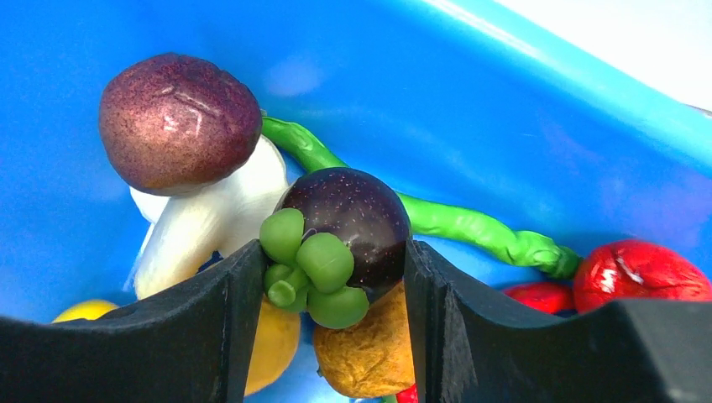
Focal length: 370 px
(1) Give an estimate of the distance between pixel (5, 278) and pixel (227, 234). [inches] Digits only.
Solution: 3.0
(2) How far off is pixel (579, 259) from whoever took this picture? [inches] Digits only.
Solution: 9.0
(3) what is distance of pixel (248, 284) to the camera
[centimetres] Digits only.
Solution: 11.6
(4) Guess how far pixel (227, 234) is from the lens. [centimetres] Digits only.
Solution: 16.9
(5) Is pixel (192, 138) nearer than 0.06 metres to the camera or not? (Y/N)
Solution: N
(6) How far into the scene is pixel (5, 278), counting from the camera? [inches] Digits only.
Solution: 4.8
